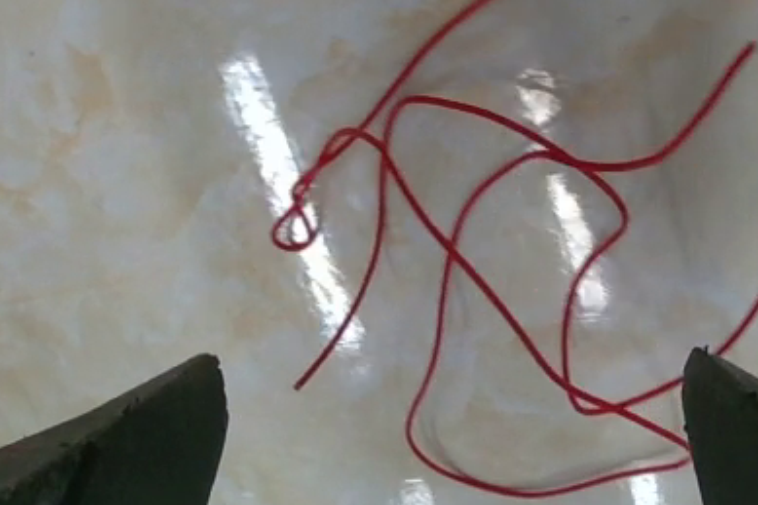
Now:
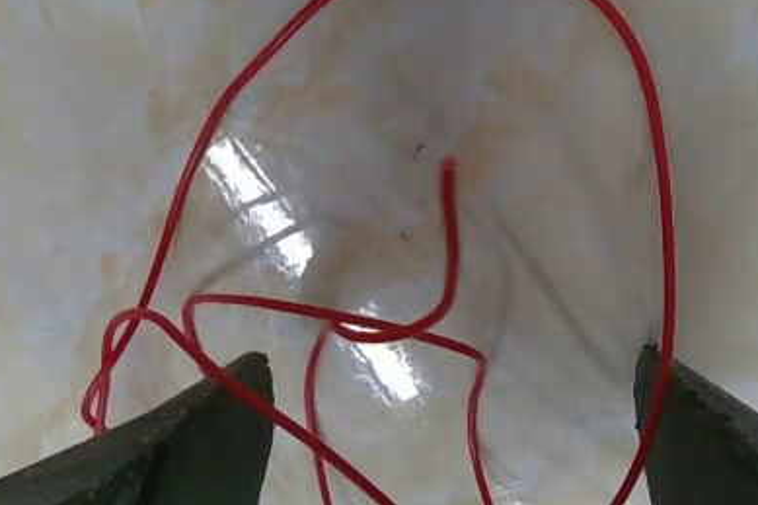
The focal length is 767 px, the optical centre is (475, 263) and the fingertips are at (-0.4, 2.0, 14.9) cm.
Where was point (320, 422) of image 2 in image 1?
[462, 233]
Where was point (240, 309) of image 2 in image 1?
[440, 113]
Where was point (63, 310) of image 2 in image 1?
[278, 77]
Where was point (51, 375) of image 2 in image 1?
[244, 130]
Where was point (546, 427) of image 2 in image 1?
[641, 280]
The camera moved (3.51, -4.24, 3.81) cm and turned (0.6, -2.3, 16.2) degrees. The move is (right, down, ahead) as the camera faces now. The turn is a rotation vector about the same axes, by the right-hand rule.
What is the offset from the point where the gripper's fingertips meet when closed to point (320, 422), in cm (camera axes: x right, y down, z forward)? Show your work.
Same point in image 1: (462, 233)
Lens distortion: small
Without the rotation = (462, 233) rotated by (-0.6, 2.3, -16.2) degrees = (486, 241)
Disparity in y = 241 − 422 = -181 px
Pixels from centre = 241 − 263 = -22 px
Depth = (focal length × move down − pixels from centre × move ahead) / disparity = (767 × (-4.24) − (-22) × 3.81) / (-181) = (-3252.08 − (-83.82)) / (-181) = -3168.26 / (-181) = 17.5 cm
Right of the camera = (x − centre x) × depth / focal length = (320 − 475) × 17.5 / 767 = -3.5 cm
Down from the camera = (y − centre y) × depth / focal length = (422 − 263) × 17.5 / 767 = 3.6 cm
From the fingertips = (right, down, depth) − fingertips = (-3.5, 3.6, 17.5) − (-0.4, 2.0, 14.9) = (-3.1, 1.6, 2.6) cm
Would closing now pinch that exact spot? no
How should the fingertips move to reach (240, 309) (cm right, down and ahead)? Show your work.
Same point in image 1: (440, 113)
Lens distortion: small
Without the rotation = (440, 113) rotated by (-0.6, 2.3, -16.2) degrees = (431, 133)
Disparity in x = 431 − 240 = 191 px
Pixels from centre = 431 − 475 = -44 px
Depth = (focal length × move right − pixels from centre × move ahead) / disparity = (767 × 3.51 − (-44) × 3.81) / 191 = (2692.17 − (-167.64)) / 191 = 2859.81 / 191 = 15.0 cm
Right of the camera = (x − centre x) × depth / focal length = (240 − 475) × 15.0 / 767 = -4.6 cm
Down from the camera = (y − centre y) × depth / focal length = (309 − 263) × 15.0 / 767 = 0.9 cm
From the fingertips = (right, down, depth) − fingertips = (-4.6, 0.9, 15.0) − (-0.4, 2.0, 14.9) = (-4.2, -1.1, 0.1) cm
Would closing now pinch that exact spot? maybe
